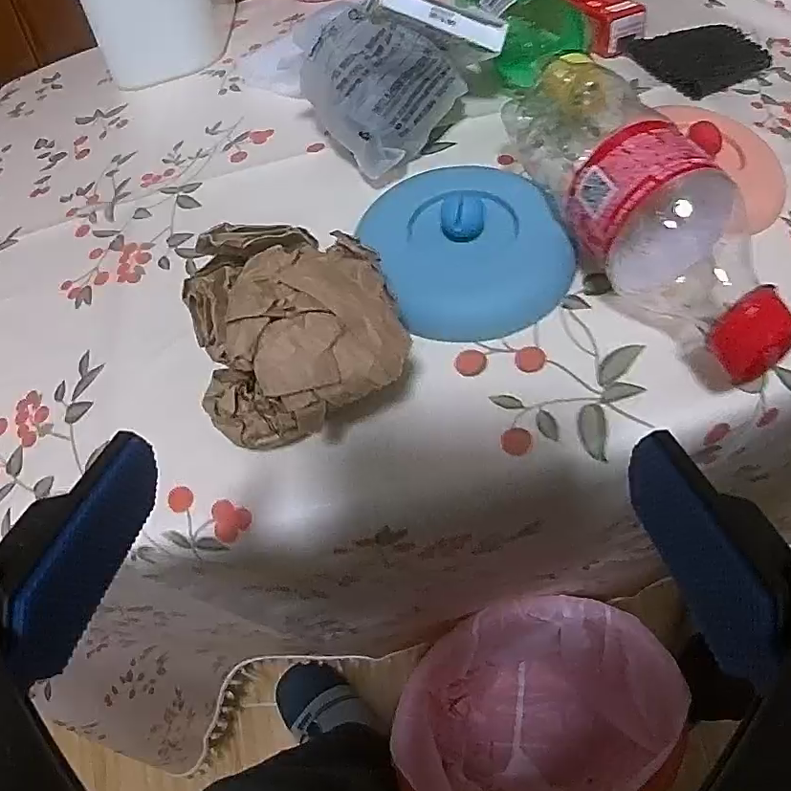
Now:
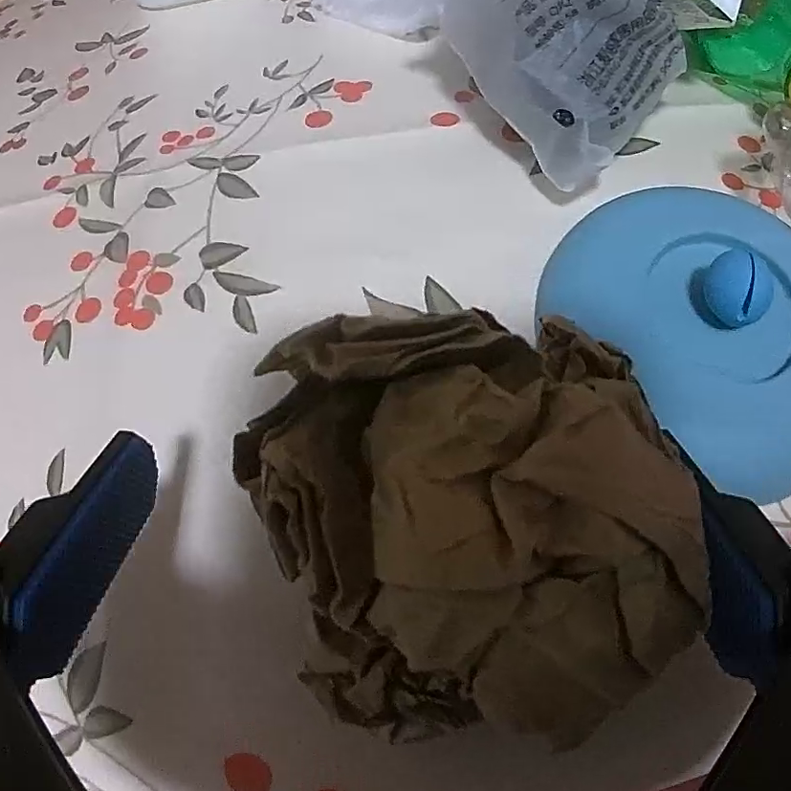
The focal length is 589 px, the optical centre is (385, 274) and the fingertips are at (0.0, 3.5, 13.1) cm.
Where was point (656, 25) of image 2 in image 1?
[429, 67]
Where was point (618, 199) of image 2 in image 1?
[407, 179]
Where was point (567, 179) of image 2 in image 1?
[375, 172]
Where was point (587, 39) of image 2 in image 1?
[377, 86]
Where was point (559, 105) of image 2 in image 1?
[361, 129]
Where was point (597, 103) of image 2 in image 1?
[385, 123]
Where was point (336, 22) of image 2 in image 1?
[254, 90]
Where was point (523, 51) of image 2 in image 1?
[338, 100]
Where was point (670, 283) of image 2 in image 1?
[428, 221]
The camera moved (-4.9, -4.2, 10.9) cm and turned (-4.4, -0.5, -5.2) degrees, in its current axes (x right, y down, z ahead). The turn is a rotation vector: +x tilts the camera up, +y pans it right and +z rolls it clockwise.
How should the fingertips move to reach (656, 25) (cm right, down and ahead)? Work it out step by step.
Same point in image 1: (429, 67)
Lens distortion: too large to triangulate
Depth by eye ~ 15.6 cm
Right of the camera ~ 8.4 cm
Down from the camera ~ -7.7 cm
Offset = (right, down, depth) - fingertips = (8.4, -7.7, 15.6) - (0.0, 3.5, 13.1) = (8.4, -11.2, 2.5) cm
Between the fingers? no
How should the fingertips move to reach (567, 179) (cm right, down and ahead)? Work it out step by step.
Same point in image 1: (375, 172)
Lens distortion: small
Corrected for the turn = (375, 172) rotated by (4.4, 0.5, 5.2) degrees = (392, 124)
Shift in x = 392 - 567 = -175 px
Pixels from centre = 392 - 385 = 7 px
Depth = (focal length * move right - pixels from centre * move ahead) / shift = (589 * (-4.9) - 7 * 10.9) / (-175) = (-2886.1 - 76.3) / (-175) = -2962.4 / (-175) = 16.9 cm
Right of the camera ~ 5.5 cm
Down from the camera ~ -2.9 cm
Offset = (right, down, depth) - fingertips = (5.5, -2.9, 16.9) - (0.0, 3.5, 13.1) = (5.5, -6.4, 3.8) cm
Between the fingers? no
